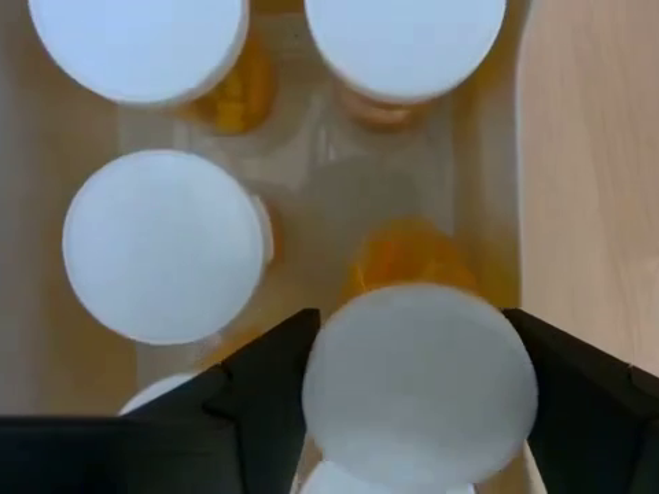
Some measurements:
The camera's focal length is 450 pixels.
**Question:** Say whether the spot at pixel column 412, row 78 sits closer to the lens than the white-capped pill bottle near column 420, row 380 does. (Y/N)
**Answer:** N

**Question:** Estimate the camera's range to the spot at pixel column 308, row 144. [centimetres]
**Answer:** 17.4 centimetres

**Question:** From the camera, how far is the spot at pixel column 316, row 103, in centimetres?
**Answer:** 17.3 centimetres

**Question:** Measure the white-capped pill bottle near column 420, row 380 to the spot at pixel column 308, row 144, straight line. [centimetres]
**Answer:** 11.9 centimetres

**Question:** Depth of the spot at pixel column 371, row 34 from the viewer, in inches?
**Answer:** 3.9 inches

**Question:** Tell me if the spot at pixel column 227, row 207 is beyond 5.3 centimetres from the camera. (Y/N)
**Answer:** Y

